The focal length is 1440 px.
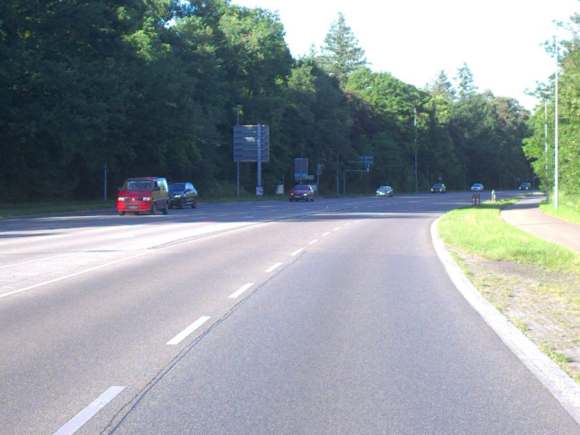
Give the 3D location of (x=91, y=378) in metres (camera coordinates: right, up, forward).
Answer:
(-1.61, -1.30, 11.73)

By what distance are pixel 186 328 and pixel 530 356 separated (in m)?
4.06

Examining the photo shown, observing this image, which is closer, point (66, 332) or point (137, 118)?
point (66, 332)

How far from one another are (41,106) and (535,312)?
59.2 meters

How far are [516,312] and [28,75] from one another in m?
59.6

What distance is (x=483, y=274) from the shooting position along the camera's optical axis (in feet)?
90.1

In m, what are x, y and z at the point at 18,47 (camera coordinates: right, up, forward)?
(-14.28, 8.87, 75.55)

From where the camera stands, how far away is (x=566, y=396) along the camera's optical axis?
11.3m

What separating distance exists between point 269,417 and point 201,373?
225 centimetres

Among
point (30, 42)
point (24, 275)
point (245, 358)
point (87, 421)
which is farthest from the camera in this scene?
point (30, 42)

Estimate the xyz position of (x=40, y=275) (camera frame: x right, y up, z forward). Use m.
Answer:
(-4.27, -0.98, 24.62)

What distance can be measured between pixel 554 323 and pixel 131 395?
317 inches

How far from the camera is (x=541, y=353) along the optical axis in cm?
1428

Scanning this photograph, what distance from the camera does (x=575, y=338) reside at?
15869 millimetres

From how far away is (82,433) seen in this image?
922cm

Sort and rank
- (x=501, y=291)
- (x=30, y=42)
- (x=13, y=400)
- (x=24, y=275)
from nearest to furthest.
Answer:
1. (x=13, y=400)
2. (x=501, y=291)
3. (x=24, y=275)
4. (x=30, y=42)

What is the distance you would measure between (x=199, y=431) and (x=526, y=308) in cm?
1128

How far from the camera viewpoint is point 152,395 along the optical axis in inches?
431

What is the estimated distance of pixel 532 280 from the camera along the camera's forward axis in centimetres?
2674

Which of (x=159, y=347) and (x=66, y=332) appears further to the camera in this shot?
(x=66, y=332)

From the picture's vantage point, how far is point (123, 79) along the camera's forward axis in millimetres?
78785

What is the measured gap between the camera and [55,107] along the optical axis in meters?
75.7

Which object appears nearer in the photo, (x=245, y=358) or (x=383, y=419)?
(x=383, y=419)
